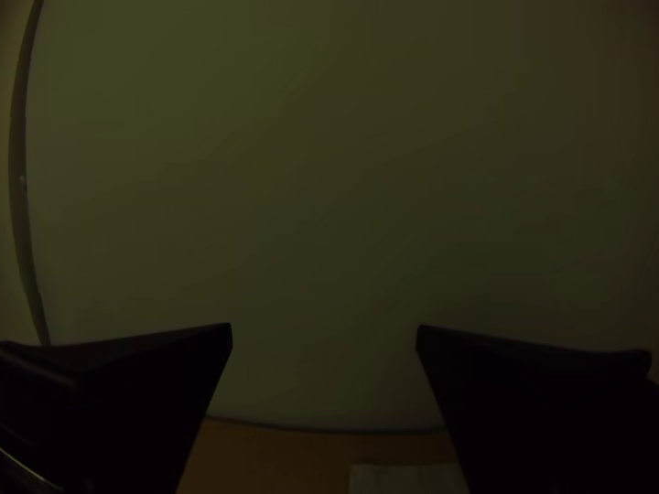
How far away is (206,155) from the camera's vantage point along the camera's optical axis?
24.3cm

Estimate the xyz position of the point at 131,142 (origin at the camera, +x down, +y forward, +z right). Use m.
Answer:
(-0.100, 0.245, -0.187)

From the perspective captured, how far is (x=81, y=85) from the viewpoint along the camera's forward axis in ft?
0.776

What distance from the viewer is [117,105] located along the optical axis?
0.239 metres

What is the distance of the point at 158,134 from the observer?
242mm

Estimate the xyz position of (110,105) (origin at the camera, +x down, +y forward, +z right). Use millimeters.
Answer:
(-144, 239, -220)

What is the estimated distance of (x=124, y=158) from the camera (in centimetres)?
24.9

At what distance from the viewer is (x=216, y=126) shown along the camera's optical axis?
23.8 cm

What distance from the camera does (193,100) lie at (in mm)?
234

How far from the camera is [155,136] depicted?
0.798 ft

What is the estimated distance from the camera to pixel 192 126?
239 mm
